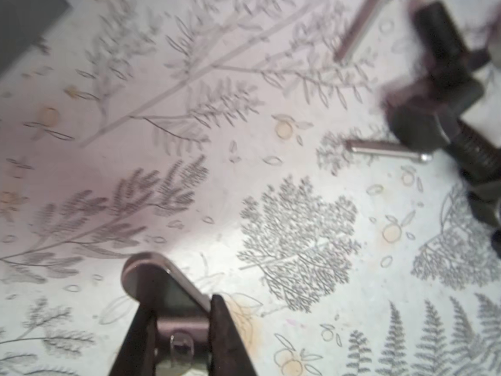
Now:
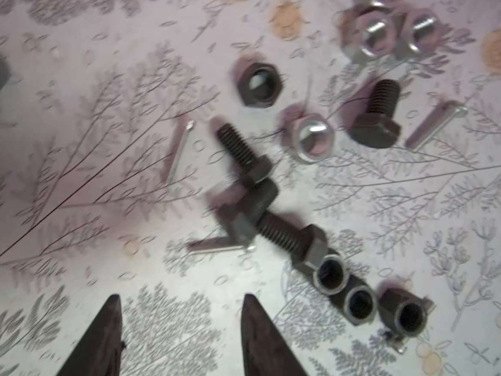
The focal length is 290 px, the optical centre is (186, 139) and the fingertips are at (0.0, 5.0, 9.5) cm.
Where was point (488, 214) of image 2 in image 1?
out of view
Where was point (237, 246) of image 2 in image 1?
[408, 154]
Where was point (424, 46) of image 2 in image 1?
out of view
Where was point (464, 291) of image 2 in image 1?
out of view
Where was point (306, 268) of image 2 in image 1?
[498, 192]
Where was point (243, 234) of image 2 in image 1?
[424, 140]
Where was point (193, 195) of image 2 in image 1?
[365, 85]
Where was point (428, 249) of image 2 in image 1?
out of view
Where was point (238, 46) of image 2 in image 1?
out of view
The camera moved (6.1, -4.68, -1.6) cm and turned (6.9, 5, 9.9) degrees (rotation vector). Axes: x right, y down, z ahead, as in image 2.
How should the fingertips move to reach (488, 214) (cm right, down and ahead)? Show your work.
Same point in image 1: out of view, so can't triangulate
Depth by eye ≈ 17.7 cm
Right of the camera ≈ 18.5 cm
Down from the camera ≈ 4.3 cm
From the fingertips = (right, down, depth) − fingertips = (18.5, 4.3, 17.7) − (0.0, 5.0, 9.5) = (18.5, -0.7, 8.2) cm
Between the fingers? no
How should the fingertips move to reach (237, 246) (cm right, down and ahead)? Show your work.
Same point in image 1: (408, 154)
Lens distortion: small
With the camera's turn undone = (408, 154) rotated by (-6.9, -5, -9.9) degrees = (374, 153)
Parallax in x = 374 − 237 = 137 px
Pixels from centre = 374 − 186 = 188 px
Depth = (focal length × move right − pixels from centre × move ahead) / parallax = (290 × 6.1 − 188 × (-1.6)) / 137 = (1769 − (-300.8)) / 137 = 2069.8 / 137 = 15.1 cm
Right of the camera ≈ 2.6 cm
Down from the camera ≈ 5.2 cm
From the fingertips = (right, down, depth) − fingertips = (2.6, 5.2, 15.1) − (0.0, 5.0, 9.5) = (2.6, 0.2, 5.6) cm
Between the fingers? no
